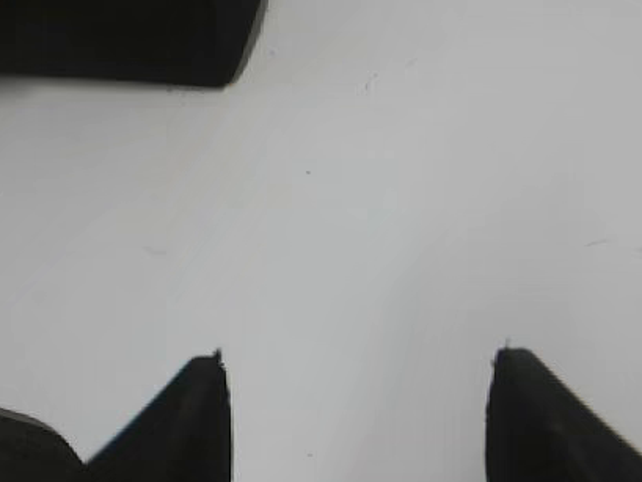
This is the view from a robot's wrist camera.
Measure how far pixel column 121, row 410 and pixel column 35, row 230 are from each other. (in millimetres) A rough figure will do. 103
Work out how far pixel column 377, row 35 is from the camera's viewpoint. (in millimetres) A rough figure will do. 438
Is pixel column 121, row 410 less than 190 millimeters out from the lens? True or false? false
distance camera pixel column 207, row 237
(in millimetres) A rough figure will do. 377
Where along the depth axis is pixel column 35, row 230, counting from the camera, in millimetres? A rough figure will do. 381
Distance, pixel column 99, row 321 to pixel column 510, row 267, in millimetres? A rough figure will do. 193
